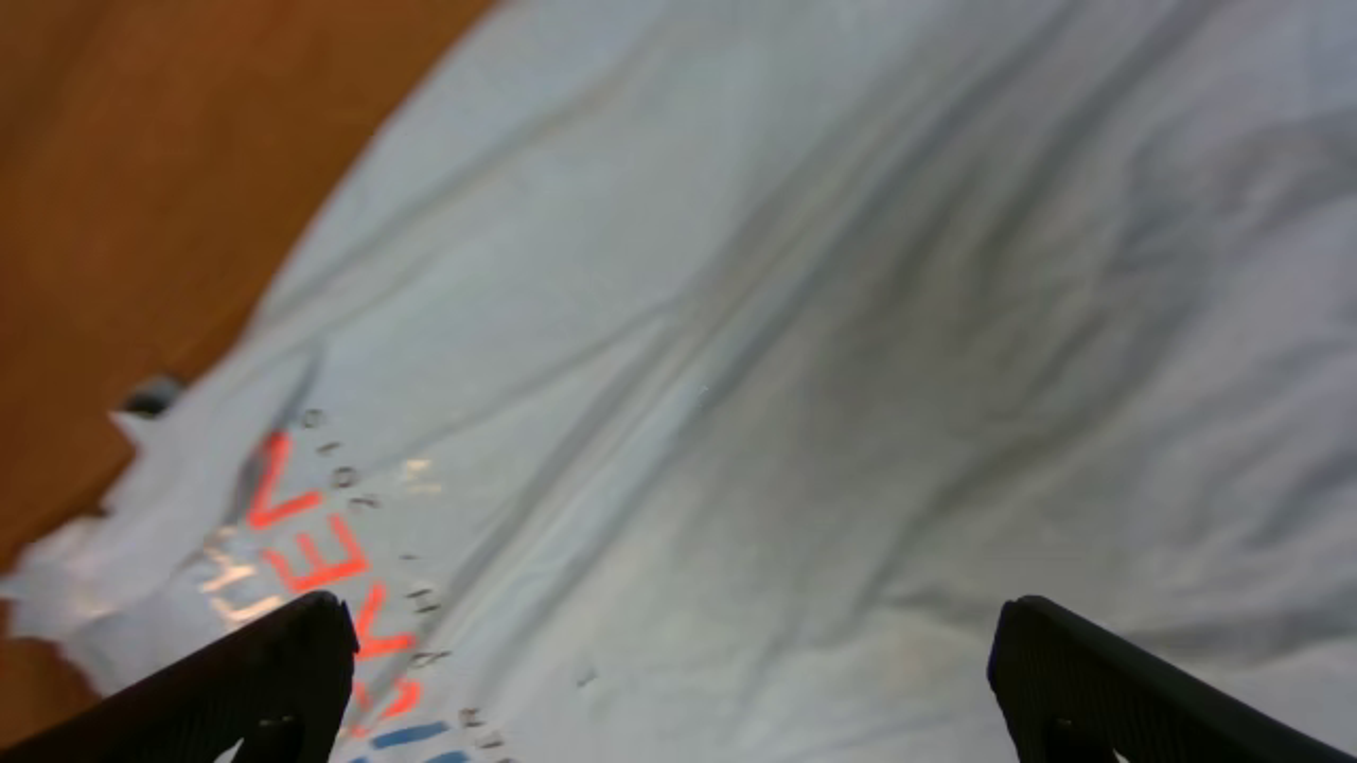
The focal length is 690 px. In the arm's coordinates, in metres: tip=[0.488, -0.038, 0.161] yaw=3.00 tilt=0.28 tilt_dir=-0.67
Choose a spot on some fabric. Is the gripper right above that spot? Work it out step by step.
Fabric: pixel (794, 340)
Going straight down, the gripper lands at: (788, 343)
Offset right in the picture ≈ 0.002 m
Offset up in the picture ≈ 0.001 m
Picture right, in the arm's axes = (cos(yaw), sin(yaw)) = (cos(3.00), sin(3.00)) = (-0.990, 0.141)
Picture up, in the arm's axes = (-sin(yaw), cos(yaw)) = (-0.141, -0.990)
Move = offset right × picture right + offset up × picture up = 0.002 × (-0.990, 0.141) + 0.001 × (-0.141, -0.990) = (-0.002, -0.001) m
Target = tip + move = (0.488, -0.038) + (-0.002, -0.001) = (0.486, -0.039) m
Distance to move = √((-0.002)² + (-0.001)²) = 0.002 m
Lined up (within 0.02 m)? 0.002 < 0.02, so yes
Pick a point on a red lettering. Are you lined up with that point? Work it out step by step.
Red lettering: pixel (346, 569)
Going straight down, the gripper lands at: (788, 343)
Offset right in the picture ≈ -0.216 m
Offset up in the picture ≈ -0.132 m
Picture right, in the arm's axes = (cos(yaw), sin(yaw)) = (cos(3.00), sin(3.00)) = (-0.990, 0.141)
Picture up, in the arm's axes = (-sin(yaw), cos(yaw)) = (-0.141, -0.990)
Move = offset right × picture right + offset up × picture up = -0.216 × (-0.990, 0.141) + (-0.132) × (-0.141, -0.990) = (0.232, 0.100) m
Target = tip + move = (0.488, -0.038) + (0.232, 0.100) = (0.720, 0.062) m
Distance to move = √(0.232² + 0.100²) = 0.253 m
Lined up (within 0.02 m)? 0.253 ≥ 0.02, so no
